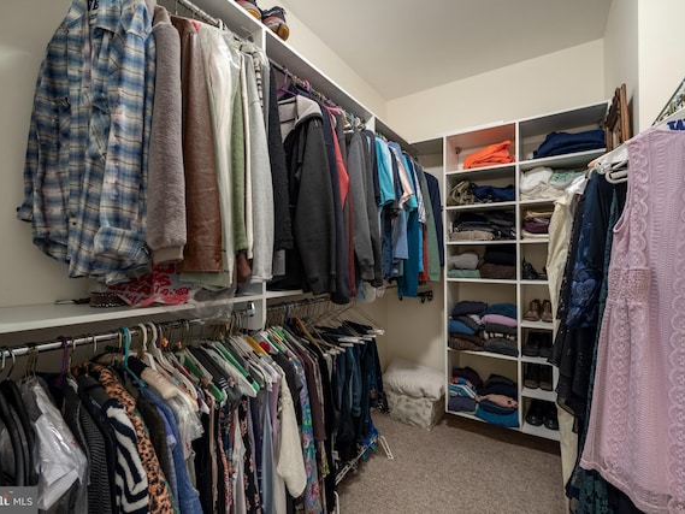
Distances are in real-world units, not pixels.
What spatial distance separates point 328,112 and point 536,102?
71.9 inches

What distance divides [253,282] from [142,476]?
495 millimetres

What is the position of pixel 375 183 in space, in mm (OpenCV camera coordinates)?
(164, -374, 1563)

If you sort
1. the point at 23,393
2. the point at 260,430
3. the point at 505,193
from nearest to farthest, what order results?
the point at 23,393 → the point at 260,430 → the point at 505,193

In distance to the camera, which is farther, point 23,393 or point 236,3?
point 236,3

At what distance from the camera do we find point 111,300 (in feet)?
2.79

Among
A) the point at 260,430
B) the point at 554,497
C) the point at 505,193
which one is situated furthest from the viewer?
the point at 505,193

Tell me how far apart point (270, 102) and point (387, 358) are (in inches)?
94.2

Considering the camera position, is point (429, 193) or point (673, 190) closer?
point (673, 190)

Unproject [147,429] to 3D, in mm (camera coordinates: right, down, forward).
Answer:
(-466, 411, 728)

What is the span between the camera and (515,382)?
221 centimetres

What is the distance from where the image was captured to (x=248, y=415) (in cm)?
99

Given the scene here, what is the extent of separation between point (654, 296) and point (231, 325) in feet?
4.14

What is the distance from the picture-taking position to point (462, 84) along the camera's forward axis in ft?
8.21

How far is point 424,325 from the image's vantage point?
2.68m

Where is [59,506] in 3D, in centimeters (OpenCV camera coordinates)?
(-55, 49, 59)

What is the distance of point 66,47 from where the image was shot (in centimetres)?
82

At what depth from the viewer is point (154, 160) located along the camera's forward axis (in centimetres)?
70

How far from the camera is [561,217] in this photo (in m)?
1.35

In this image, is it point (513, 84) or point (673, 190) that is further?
point (513, 84)

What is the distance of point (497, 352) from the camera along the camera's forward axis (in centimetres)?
203

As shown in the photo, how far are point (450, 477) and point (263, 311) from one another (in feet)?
4.89

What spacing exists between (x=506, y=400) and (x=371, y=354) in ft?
3.55
